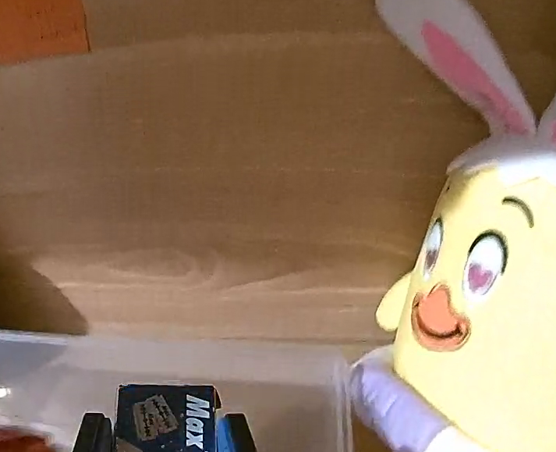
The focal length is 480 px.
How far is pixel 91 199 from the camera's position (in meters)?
0.307

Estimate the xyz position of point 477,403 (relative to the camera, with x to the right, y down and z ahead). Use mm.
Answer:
(86, 67, 178)

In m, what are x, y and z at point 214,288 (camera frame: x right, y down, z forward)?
(-0.045, 0.044, 0.334)

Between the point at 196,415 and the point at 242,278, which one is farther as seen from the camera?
the point at 242,278

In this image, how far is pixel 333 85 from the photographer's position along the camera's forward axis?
0.274 meters

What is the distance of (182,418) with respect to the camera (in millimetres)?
116

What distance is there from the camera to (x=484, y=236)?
19.4 centimetres

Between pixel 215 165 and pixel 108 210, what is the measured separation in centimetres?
8.0

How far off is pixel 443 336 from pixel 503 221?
0.186 feet

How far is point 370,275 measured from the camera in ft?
1.068

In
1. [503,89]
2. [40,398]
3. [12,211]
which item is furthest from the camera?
[12,211]

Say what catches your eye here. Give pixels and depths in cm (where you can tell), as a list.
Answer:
- yellow plush chick (526, 339): 17.1 cm
- clear plastic bin (339, 418)

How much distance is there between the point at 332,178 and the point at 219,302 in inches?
4.72

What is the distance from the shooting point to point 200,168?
29.8 centimetres

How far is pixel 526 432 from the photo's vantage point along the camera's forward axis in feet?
0.542

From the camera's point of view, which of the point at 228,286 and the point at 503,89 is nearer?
the point at 503,89

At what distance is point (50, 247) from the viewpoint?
0.321 metres

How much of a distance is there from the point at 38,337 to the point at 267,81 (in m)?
0.194
